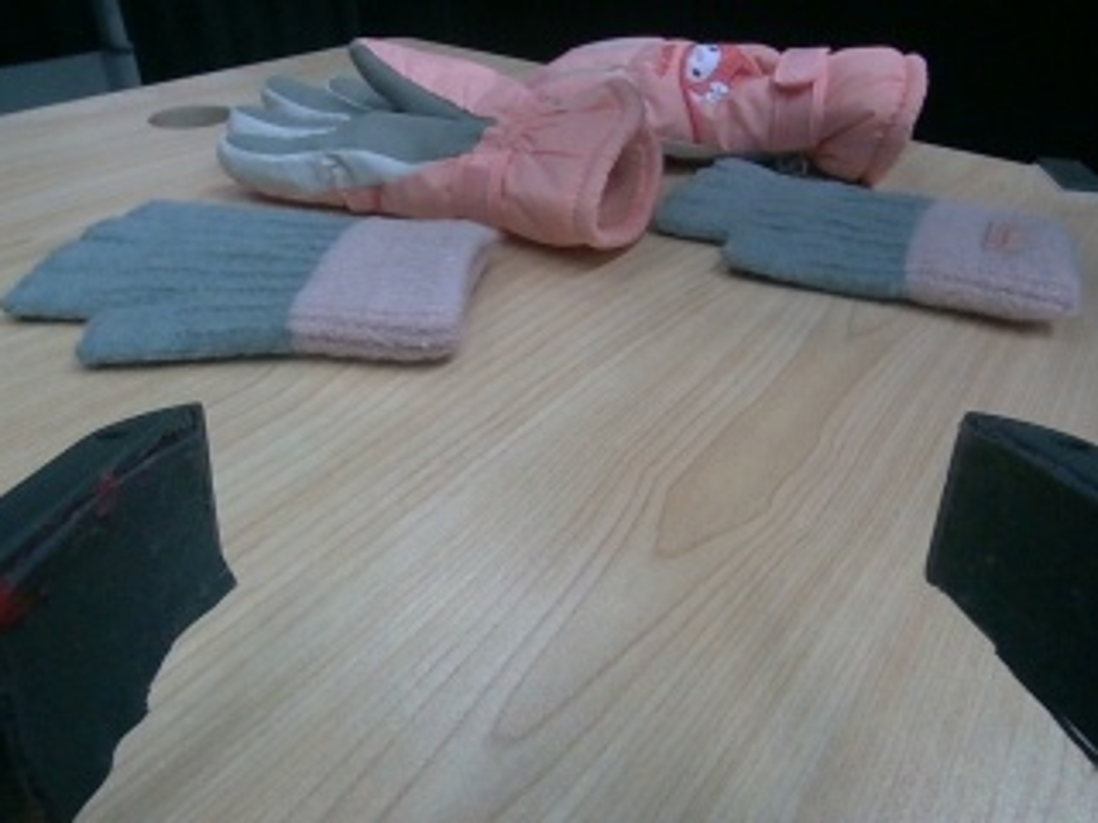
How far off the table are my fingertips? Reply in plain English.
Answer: I'd estimate 5.5 cm.
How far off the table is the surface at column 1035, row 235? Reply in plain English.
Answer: Its height is 2.1 cm.
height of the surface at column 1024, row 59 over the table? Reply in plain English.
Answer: It's 3.6 cm up.
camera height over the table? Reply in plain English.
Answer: It's 12.9 cm up.
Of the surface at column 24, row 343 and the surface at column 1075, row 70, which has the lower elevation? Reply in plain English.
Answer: It's the surface at column 24, row 343.
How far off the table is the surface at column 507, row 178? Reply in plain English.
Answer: It's 3.0 cm up.
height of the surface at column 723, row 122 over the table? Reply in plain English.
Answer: It's 2.7 cm up.
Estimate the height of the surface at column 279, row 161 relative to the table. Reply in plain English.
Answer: It's 2.2 cm up.
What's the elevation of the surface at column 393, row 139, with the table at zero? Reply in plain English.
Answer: Its height is 3.3 cm.
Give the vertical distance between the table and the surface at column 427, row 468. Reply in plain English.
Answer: It's 0.0 cm up.
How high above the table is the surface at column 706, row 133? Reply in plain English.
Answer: Its height is 2.3 cm.
